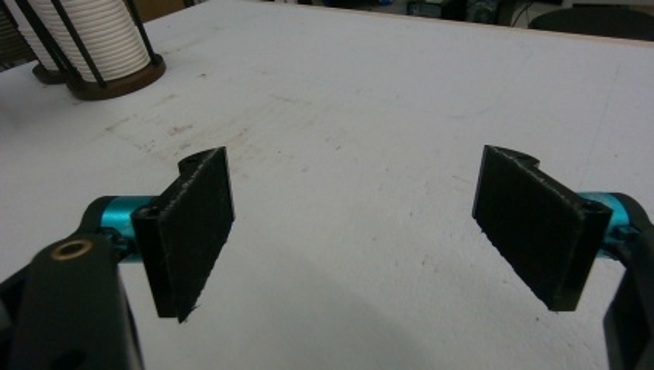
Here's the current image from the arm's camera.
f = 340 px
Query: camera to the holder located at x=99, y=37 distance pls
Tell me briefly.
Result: The camera is 34.3 cm from the holder located at x=99, y=37.
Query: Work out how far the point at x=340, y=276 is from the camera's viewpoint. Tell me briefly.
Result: 16.9 cm from the camera.
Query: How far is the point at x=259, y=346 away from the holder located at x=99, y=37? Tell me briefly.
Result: Just about 36.0 cm.
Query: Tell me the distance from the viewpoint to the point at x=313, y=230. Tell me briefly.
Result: 19.3 cm from the camera.
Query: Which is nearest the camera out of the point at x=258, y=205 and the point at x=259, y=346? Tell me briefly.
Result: Closer: the point at x=259, y=346
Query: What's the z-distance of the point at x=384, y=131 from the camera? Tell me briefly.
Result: Somewhere near 25.7 cm.
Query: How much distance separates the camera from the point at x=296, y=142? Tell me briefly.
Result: That's 26.0 cm.
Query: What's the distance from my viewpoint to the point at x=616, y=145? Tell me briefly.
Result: Close to 21.8 cm.
